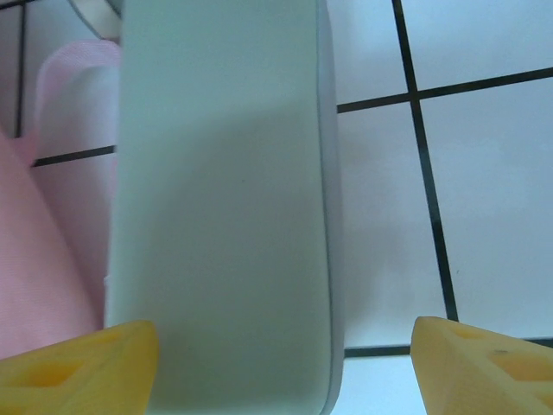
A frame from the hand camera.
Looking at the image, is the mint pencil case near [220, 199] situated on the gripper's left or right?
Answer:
left
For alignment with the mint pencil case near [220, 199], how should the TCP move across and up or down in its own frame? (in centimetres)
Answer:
left: 1.9 centimetres / up: 2.9 centimetres
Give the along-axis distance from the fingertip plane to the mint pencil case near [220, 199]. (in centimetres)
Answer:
2.7 centimetres
